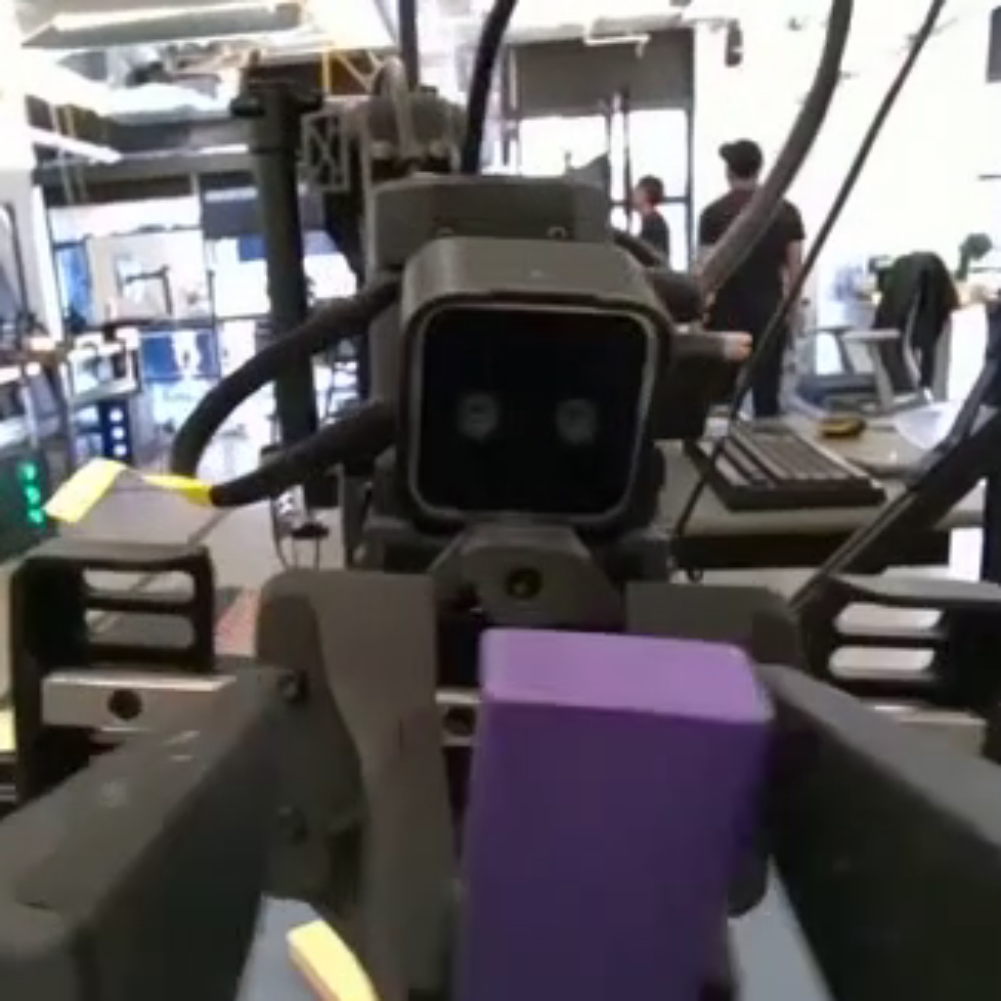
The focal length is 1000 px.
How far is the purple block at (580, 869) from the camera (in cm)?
9.1
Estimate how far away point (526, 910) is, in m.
0.093
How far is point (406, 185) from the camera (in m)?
0.245
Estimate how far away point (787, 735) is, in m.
0.093
